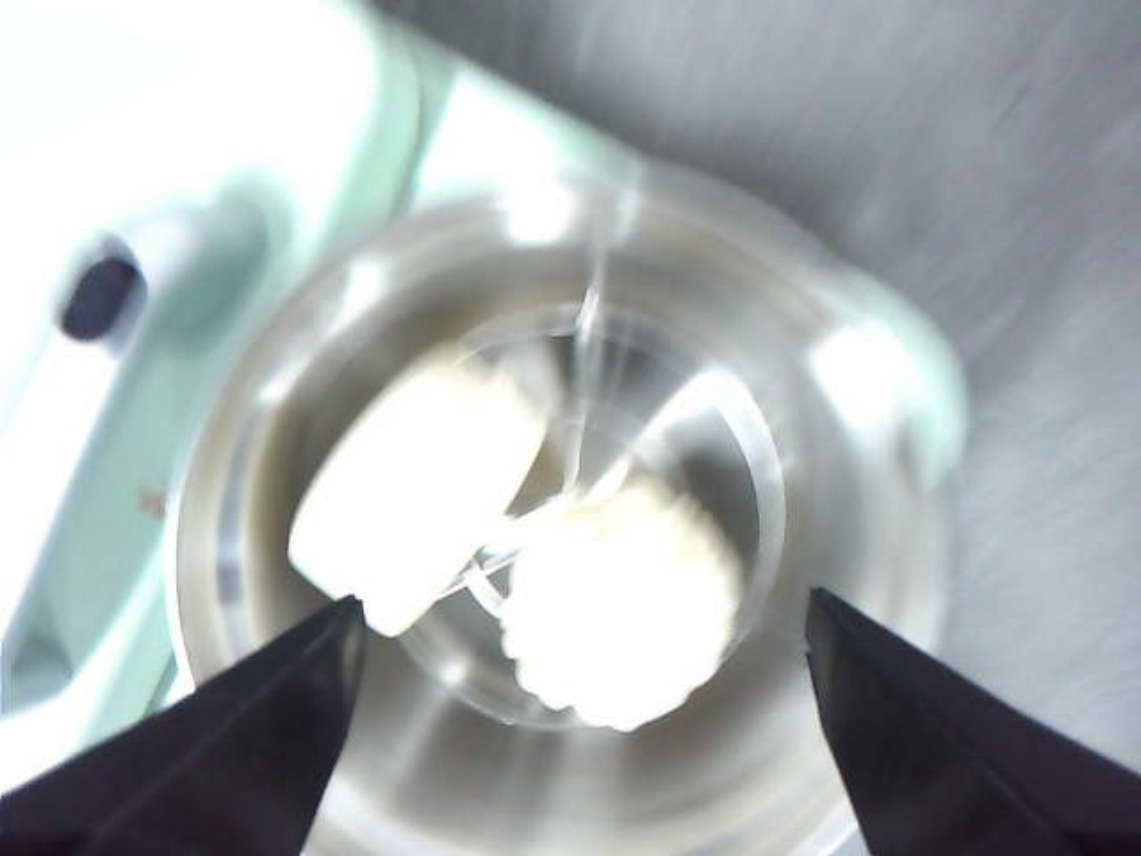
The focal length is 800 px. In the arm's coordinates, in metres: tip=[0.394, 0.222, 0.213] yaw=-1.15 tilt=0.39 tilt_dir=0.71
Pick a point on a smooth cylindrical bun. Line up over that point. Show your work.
Smooth cylindrical bun: at (419, 485)
Going straight down, the gripper lands at: (617, 558)
Error right in the image ≈ -0.042 m
Error up in the image ≈ 0.017 m
Image right, in the arm's axes = (cos(yaw), sin(yaw)) = (cos(-1.15), sin(-1.15)) = (0.408, -0.913)
Image up, in the arm's axes = (-sin(yaw), cos(yaw)) = (0.913, 0.408)
Move = error right × image right + error up × image up = -0.042 × (0.408, -0.913) + 0.017 × (0.913, 0.408) = (-0.002, 0.045) m
Goal = tip + move = (0.394, 0.222) + (-0.002, 0.045) = (0.392, 0.267) m
Distance to move = √((-0.002)² + 0.045²) = 0.045 m
Already lined up (within 0.02 m)? 0.045 ≥ 0.02, so no
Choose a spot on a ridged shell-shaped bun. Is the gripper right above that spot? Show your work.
Ridged shell-shaped bun: at (621, 603)
Going straight down, the gripper lands at: (617, 558)
Error right in the image ≈ 0.001 m
Error up in the image ≈ -0.009 m
Image right, in the arm's axes = (cos(yaw), sin(yaw)) = (cos(-1.15), sin(-1.15)) = (0.408, -0.913)
Image up, in the arm's axes = (-sin(yaw), cos(yaw)) = (0.913, 0.408)
Move = error right × image right + error up × image up = 0.001 × (0.408, -0.913) + (-0.009) × (0.913, 0.408) = (-0.008, -0.005) m
Goal = tip + move = (0.394, 0.222) + (-0.008, -0.005) = (0.386, 0.217) m
Distance to move = √((-0.008)² + (-0.005)²) = 0.009 m
Lined up (within 0.02 m)? 0.009 < 0.02, so yes
